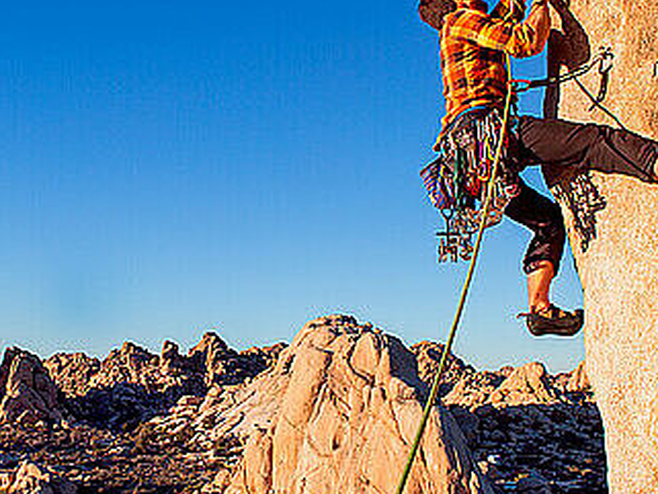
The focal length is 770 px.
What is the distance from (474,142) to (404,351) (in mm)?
16144

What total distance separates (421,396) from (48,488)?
12.4 metres

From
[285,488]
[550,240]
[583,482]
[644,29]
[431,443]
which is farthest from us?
[583,482]

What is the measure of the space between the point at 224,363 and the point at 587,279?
176 ft

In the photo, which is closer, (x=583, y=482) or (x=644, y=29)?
(x=644, y=29)

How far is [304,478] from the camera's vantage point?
18.6 meters

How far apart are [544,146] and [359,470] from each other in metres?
14.2

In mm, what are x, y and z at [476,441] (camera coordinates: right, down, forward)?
(5255, 6918, 27518)

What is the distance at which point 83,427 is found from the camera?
134 ft

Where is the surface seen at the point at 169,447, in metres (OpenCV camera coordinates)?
(-6.94, 8.71, 33.61)

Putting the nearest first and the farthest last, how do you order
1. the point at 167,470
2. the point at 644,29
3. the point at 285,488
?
the point at 644,29 < the point at 285,488 < the point at 167,470

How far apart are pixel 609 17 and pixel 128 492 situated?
22.9 meters

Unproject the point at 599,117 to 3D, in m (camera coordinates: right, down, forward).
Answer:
(1.53, -0.73, 4.30)

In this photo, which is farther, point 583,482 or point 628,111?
point 583,482

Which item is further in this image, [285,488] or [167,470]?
[167,470]

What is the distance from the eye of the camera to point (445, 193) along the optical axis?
469 centimetres

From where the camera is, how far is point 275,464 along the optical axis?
19.9 metres

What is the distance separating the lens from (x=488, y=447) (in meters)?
27.4

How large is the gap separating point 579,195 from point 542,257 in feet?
1.56

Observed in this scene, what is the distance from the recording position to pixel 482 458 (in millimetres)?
24682

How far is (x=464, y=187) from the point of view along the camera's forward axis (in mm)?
4588

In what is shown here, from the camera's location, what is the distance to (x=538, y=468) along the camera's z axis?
24.9m

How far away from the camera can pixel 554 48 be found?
4.61 metres
